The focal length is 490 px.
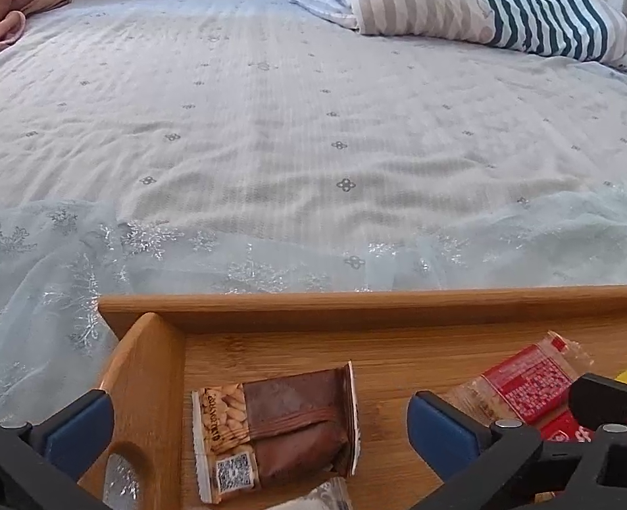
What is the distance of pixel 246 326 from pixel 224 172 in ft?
0.567

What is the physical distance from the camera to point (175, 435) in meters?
0.187

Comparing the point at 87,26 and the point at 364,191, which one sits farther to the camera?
the point at 87,26

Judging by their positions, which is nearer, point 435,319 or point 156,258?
point 435,319

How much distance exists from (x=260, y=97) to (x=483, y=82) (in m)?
0.387

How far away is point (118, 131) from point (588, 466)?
0.456 metres

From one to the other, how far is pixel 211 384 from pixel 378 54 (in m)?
0.680

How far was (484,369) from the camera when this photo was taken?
235mm

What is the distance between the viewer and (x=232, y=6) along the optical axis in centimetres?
99.3

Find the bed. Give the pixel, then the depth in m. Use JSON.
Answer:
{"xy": [235, 126], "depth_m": 0.450}

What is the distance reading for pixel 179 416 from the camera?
195 millimetres

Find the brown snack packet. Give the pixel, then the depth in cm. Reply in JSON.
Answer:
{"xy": [274, 435], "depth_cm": 18.2}

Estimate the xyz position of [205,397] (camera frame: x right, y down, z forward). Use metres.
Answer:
(-0.046, 0.061, 0.201)

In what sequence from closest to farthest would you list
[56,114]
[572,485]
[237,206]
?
[572,485] < [237,206] < [56,114]

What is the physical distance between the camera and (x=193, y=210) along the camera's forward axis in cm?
33.1

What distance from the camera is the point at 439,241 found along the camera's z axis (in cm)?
32.6

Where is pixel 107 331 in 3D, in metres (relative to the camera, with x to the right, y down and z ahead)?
(-0.102, 0.038, 0.227)

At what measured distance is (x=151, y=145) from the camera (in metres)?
0.411

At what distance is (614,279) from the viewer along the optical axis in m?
0.323
